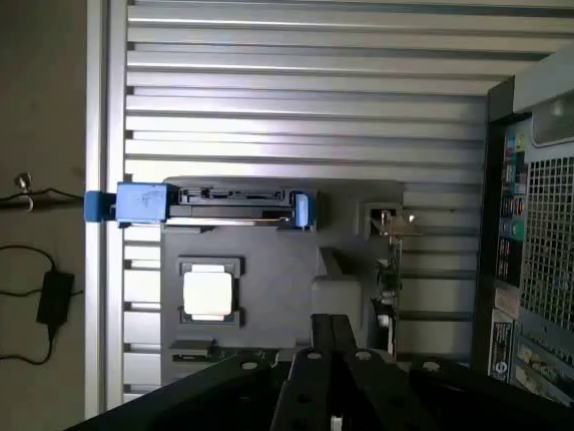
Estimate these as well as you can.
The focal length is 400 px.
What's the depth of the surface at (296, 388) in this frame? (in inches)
3.5 inches
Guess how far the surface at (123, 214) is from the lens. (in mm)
202 millimeters
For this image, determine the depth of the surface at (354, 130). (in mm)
354 millimeters
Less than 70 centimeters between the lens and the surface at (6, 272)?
no
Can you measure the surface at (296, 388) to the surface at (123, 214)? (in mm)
146 millimeters
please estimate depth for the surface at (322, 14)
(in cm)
35.1 centimeters
